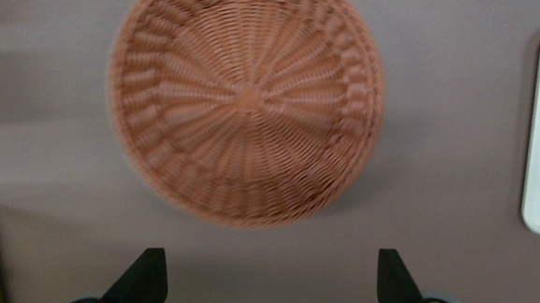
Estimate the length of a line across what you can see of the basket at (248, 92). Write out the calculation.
Physical size ≈ 28.9 cm
Opposite edges: (109, 90), (383, 90)
Apparent size = 383 - 109 = 274 px
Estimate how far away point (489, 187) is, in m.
0.46
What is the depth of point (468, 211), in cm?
47.2
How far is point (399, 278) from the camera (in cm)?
12.1
